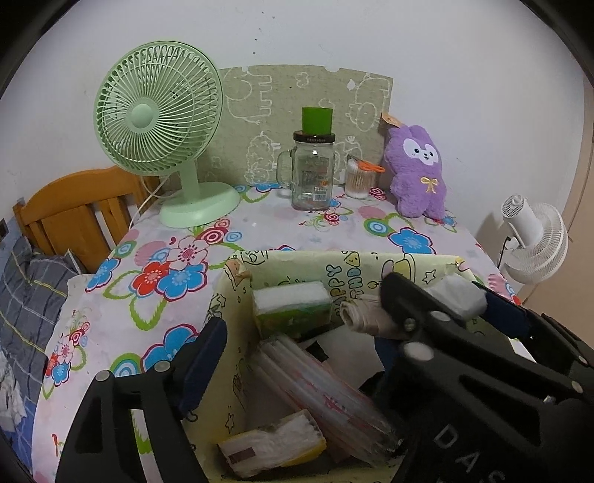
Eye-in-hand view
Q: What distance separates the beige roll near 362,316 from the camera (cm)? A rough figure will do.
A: 10 cm
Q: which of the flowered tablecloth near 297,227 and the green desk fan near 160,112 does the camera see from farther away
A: the flowered tablecloth
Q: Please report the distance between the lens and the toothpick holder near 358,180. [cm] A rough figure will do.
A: 44 cm
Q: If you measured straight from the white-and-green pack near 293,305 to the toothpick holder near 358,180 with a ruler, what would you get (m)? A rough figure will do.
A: 0.37 m
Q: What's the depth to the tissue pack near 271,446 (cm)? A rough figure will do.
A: 8 cm
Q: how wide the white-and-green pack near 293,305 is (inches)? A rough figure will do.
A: 2 in
